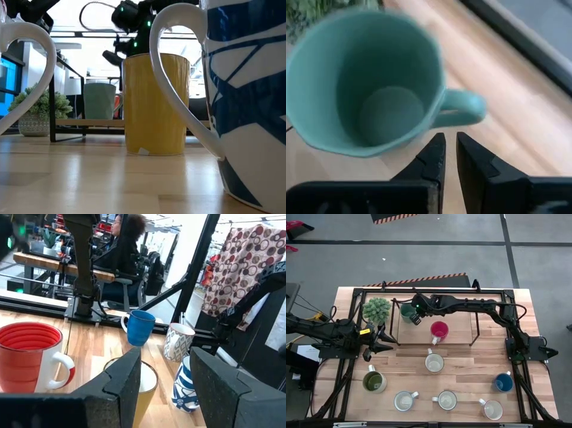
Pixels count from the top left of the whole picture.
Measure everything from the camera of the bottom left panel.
The distance from the fingertips to the cream mug at pixel 146,383 is 21.7 cm.
Measured sideways from the fingers, the position of the red mug at pixel 26,356 is 17.3 cm left.
To be level with the red mug at pixel 26,356, the gripper must still advance 12.3 cm.
